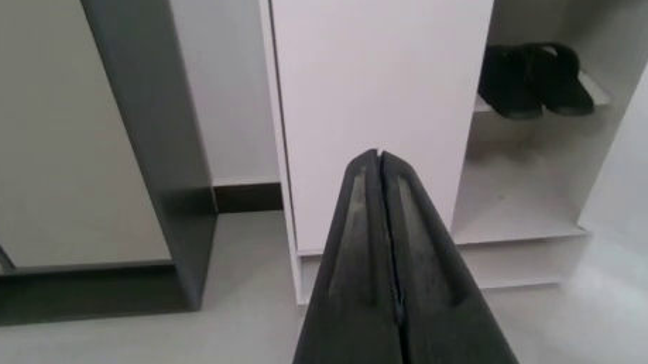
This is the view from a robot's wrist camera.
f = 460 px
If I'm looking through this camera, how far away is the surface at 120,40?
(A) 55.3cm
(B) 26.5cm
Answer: A
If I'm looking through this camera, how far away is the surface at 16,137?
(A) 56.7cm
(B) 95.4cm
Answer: A
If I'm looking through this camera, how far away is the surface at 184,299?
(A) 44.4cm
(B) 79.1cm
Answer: B
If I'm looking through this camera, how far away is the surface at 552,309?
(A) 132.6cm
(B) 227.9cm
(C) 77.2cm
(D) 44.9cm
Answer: C
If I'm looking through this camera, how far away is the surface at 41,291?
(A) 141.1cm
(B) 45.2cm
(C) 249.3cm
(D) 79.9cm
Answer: D
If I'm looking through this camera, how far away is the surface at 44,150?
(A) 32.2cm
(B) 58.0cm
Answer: B
